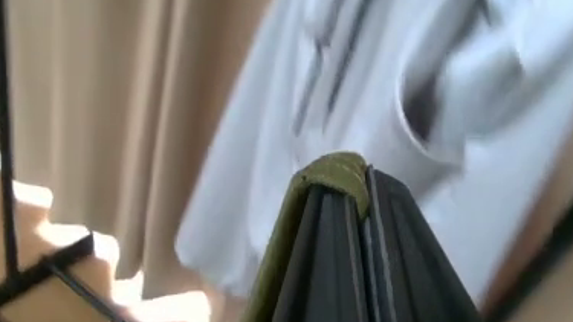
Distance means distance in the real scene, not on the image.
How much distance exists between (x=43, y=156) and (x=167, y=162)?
1.368 ft

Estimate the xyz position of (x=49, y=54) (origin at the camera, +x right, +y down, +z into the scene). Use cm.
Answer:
(-40.6, -18.2, 89.6)

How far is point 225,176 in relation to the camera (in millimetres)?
615

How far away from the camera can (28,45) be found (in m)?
0.885

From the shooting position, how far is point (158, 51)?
0.733m

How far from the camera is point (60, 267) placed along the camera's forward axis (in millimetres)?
1012

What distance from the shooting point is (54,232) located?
3.528 feet

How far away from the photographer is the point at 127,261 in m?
1.008

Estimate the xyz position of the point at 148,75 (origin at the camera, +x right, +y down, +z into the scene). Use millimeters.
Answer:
(-202, -126, 764)

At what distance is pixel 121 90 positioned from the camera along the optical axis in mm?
781

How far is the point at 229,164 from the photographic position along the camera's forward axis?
611mm

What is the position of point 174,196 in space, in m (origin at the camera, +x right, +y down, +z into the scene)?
(-0.174, 0.057, 0.795)

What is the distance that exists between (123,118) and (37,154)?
0.335 metres

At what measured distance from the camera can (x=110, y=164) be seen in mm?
884
